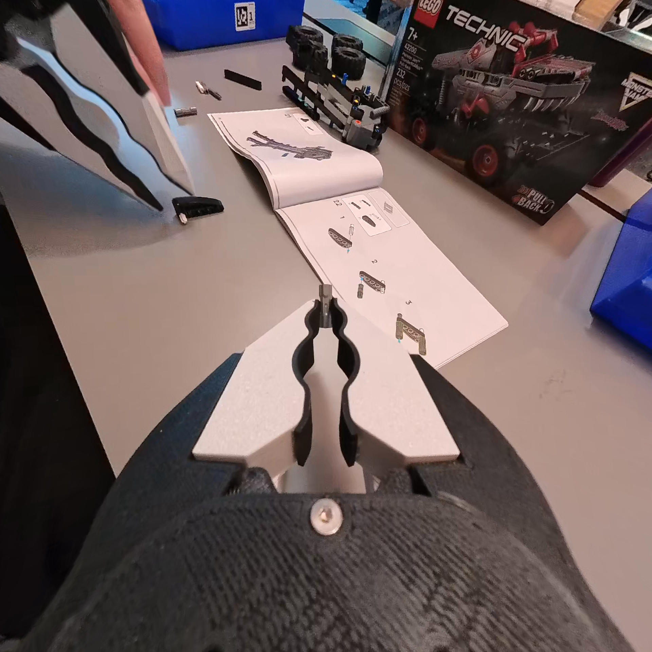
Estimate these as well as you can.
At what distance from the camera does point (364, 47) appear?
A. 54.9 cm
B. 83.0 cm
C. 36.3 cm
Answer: A. 54.9 cm
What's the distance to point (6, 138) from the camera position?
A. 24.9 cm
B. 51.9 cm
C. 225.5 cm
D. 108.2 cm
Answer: A. 24.9 cm
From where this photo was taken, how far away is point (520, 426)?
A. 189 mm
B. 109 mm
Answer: A. 189 mm
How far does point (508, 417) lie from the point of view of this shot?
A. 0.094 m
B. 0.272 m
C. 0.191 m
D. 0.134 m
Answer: C. 0.191 m
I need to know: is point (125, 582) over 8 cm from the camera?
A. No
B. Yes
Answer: A. No
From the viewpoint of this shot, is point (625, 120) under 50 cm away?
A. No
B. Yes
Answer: B. Yes
